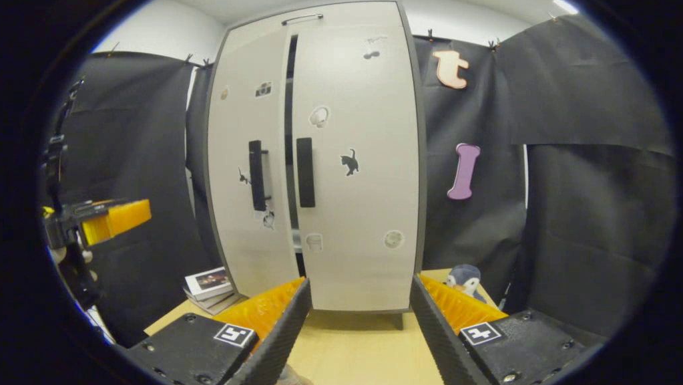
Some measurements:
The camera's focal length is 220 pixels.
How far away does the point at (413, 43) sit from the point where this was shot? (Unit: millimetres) Close to 350 millimetres.
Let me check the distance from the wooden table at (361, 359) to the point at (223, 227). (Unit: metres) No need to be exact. Around 0.54 metres.
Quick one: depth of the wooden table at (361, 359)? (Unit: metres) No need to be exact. 0.40 metres.
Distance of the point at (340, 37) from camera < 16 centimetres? No
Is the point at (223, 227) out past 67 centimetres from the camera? No
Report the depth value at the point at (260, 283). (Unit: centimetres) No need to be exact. Roughly 49 centimetres.
